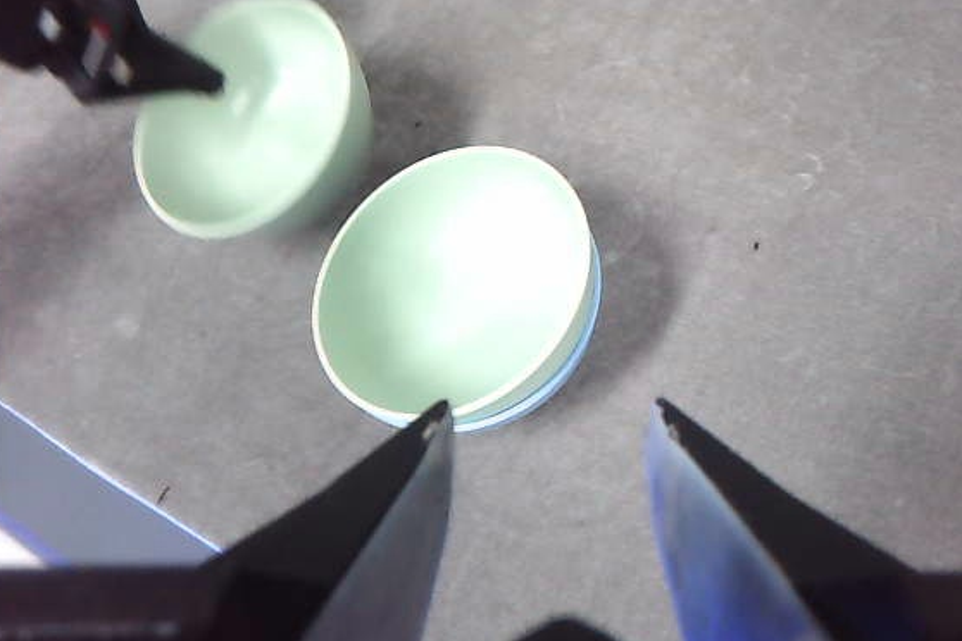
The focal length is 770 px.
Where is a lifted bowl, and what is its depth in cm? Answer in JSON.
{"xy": [249, 118], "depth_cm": 47.0}
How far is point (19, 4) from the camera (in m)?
0.352
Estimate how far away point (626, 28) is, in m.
0.478
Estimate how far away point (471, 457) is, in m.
0.382
